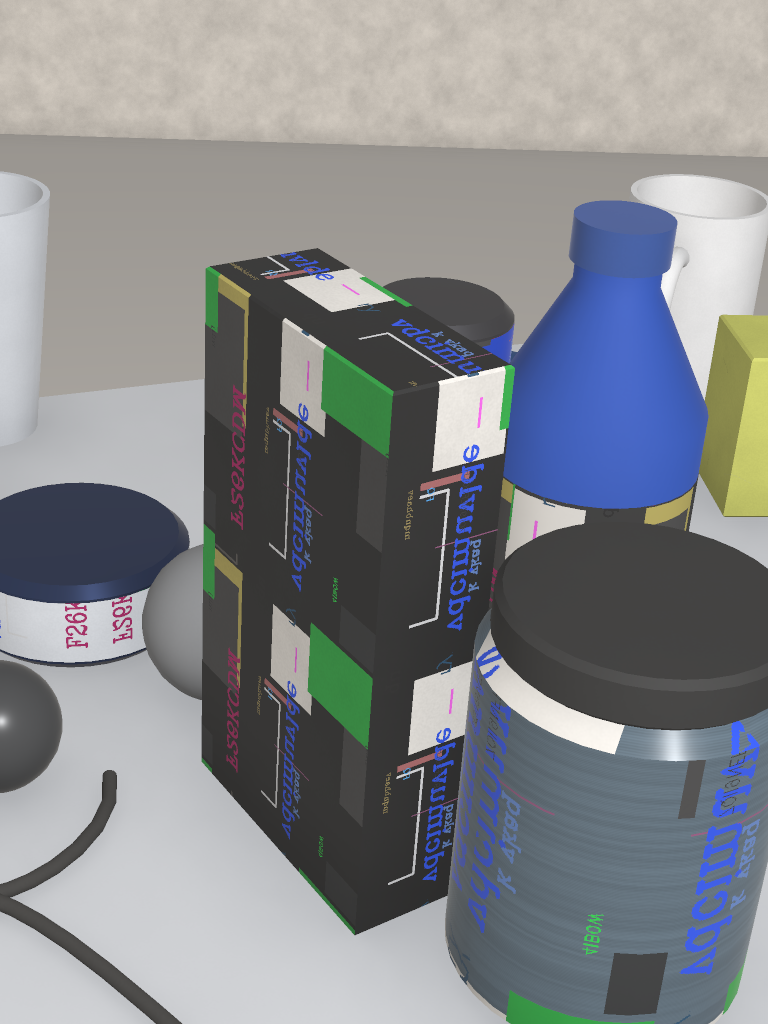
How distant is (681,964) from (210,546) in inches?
7.34

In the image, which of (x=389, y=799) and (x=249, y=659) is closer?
(x=389, y=799)

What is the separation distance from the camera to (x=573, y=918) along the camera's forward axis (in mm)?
421

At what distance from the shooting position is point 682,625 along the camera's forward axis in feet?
1.343

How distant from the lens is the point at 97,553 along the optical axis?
597 millimetres

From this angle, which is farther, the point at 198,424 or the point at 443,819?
the point at 198,424

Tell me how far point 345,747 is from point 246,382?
4.19 inches

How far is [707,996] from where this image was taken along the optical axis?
442 millimetres

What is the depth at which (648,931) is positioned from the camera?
0.420 m

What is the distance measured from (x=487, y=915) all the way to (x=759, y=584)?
0.115m

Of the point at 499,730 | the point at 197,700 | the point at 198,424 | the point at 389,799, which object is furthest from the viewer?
the point at 198,424

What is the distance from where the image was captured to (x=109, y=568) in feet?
1.930

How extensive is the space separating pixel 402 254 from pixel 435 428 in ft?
9.159

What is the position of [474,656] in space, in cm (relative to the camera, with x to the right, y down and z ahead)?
(2.4, 3.8, 43.1)

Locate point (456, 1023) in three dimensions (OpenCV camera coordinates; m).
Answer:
(0.020, 0.143, 0.455)

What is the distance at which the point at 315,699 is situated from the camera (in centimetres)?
46.8

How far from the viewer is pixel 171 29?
3.611 metres
